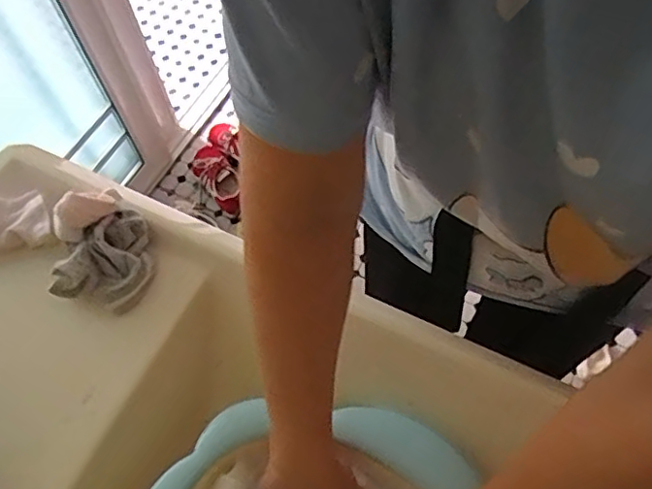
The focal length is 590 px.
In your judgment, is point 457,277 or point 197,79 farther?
point 197,79

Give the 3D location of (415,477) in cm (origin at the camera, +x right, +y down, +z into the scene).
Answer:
(7.7, 20.0, 50.5)

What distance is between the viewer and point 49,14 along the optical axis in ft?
3.630

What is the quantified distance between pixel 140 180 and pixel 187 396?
111.5 cm

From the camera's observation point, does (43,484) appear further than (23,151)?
No

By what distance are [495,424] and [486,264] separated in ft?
0.466

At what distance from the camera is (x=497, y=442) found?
0.495m

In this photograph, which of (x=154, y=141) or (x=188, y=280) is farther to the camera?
(x=154, y=141)

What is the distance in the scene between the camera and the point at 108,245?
54.3 cm

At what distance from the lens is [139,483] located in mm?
533

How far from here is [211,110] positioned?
1.748m

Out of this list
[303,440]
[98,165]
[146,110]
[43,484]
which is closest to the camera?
[303,440]

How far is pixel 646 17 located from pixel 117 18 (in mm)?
1357

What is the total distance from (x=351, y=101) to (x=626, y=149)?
0.425ft

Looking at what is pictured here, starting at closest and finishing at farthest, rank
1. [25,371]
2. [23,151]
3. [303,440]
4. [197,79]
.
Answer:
1. [303,440]
2. [25,371]
3. [23,151]
4. [197,79]

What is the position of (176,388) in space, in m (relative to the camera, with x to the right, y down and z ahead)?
(-0.141, 0.136, 0.561)

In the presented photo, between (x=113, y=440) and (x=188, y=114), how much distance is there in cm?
134.8

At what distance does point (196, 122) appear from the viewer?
1729mm

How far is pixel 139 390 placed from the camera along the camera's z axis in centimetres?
53.1

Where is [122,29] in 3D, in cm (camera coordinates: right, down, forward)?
(-47.3, -50.0, 138.5)

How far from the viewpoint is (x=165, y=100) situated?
1.663 meters

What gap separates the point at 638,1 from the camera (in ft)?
0.720

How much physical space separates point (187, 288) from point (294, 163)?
27.8 cm
